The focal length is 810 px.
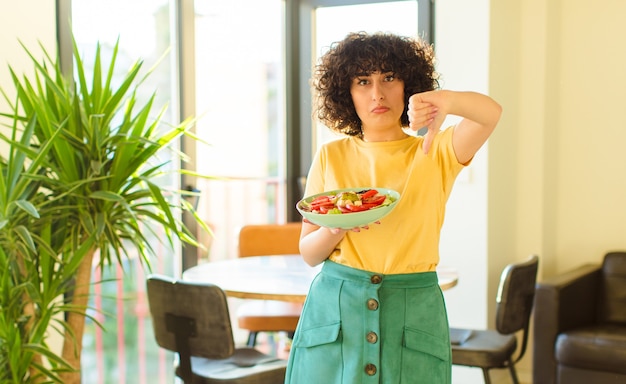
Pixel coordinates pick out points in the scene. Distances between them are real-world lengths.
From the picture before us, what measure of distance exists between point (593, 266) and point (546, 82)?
0.99m

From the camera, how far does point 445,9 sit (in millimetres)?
4078

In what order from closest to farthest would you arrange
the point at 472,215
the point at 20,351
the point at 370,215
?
the point at 370,215, the point at 20,351, the point at 472,215

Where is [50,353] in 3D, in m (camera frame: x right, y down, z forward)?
(-0.73, 0.45, 2.25)

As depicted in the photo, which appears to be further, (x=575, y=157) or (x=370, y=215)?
(x=575, y=157)

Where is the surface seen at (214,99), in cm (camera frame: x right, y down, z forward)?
(-56, -53, 457)

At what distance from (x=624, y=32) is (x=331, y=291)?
317cm

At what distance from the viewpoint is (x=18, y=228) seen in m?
2.13

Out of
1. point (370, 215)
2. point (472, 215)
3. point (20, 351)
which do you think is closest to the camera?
point (370, 215)

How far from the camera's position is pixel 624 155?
4.25 m

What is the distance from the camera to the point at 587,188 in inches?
172

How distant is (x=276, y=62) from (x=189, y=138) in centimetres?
109

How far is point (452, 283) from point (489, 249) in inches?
48.1

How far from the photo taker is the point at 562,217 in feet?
14.6

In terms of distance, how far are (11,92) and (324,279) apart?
1364 mm

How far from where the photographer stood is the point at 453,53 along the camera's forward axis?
4.05 meters

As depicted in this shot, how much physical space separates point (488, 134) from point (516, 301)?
5.82 ft

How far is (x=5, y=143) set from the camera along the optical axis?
2.48 meters

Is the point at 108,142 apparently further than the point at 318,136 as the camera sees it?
No

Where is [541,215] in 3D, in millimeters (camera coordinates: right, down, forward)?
(1214, 125, 4277)

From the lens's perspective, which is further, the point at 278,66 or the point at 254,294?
the point at 278,66

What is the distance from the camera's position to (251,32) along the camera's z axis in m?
4.60

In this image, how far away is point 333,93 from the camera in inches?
72.2
